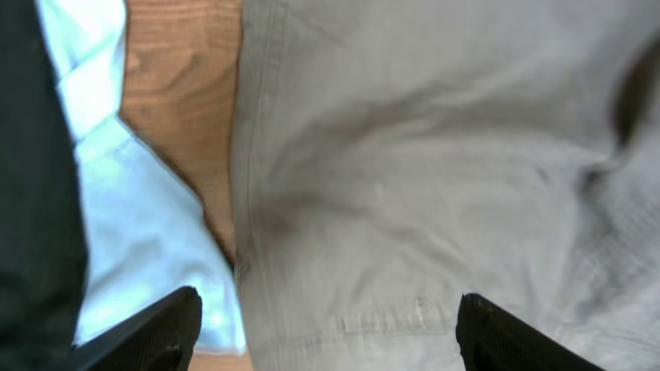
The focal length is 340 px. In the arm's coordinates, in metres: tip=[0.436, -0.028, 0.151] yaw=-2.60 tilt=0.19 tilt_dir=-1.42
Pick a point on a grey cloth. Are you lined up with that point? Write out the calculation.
Grey cloth: pixel (446, 150)
Spot straight below the gripper: (314, 170)
Offset right in the picture ≈ 0.099 m
Offset up in the picture ≈ 0.015 m
Picture right, in the arm's axes = (cos(yaw), sin(yaw)) = (cos(-2.60), sin(-2.60)) = (-0.857, -0.516)
Picture up, in the arm's axes = (-sin(yaw), cos(yaw)) = (0.516, -0.857)
Move = offset right × picture right + offset up × picture up = 0.099 × (-0.857, -0.516) + 0.015 × (0.516, -0.857) = (-0.077, -0.064) m
Goal = tip + move = (0.436, -0.028) + (-0.077, -0.064) = (0.359, -0.092) m
Length of the move = √((-0.077)² + (-0.064)²) = 0.100 m
Lined up (within 0.02 m)? 0.100 ≥ 0.02, so no
